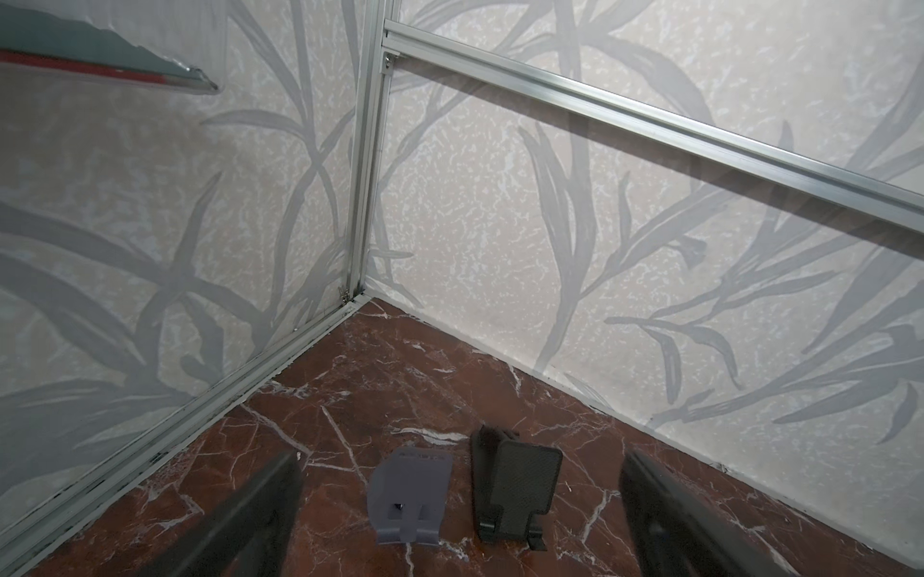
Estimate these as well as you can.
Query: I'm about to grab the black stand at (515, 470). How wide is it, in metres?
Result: Somewhere near 0.089 metres.
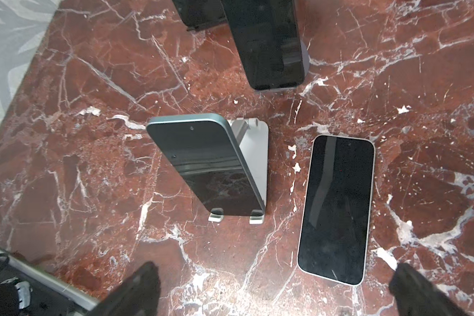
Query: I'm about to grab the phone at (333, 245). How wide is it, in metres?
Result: Somewhere near 0.071 metres.
